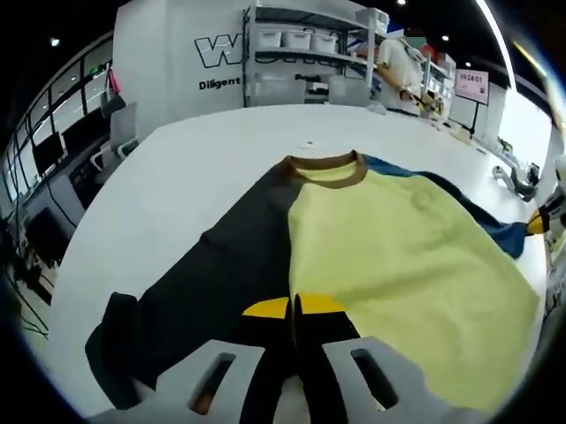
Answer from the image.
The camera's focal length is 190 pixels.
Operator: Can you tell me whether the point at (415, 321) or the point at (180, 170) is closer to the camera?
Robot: the point at (415, 321)
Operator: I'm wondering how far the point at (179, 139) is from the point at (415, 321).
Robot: ~61.8cm
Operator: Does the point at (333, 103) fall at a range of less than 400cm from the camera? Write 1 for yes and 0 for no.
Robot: 1
